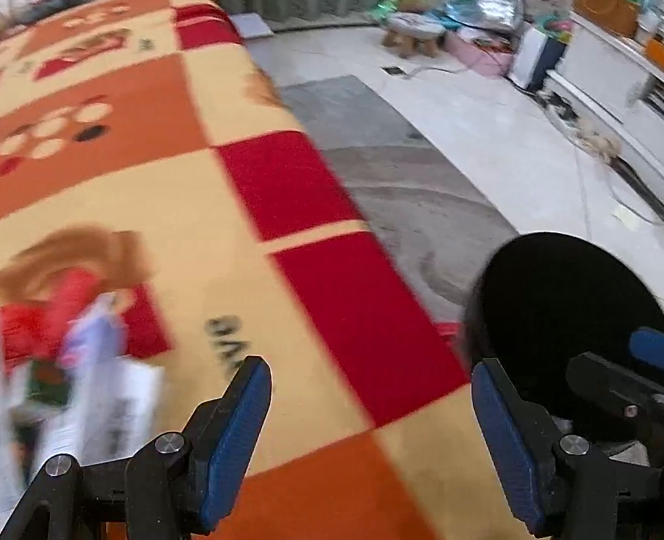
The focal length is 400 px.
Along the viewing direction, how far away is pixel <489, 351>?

246 millimeters

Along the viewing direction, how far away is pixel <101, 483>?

69 millimeters

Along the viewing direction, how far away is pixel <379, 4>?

2007 millimeters

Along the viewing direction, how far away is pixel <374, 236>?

291 millimeters

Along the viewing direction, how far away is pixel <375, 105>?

1326 millimeters

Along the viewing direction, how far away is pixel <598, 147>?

1295 millimeters

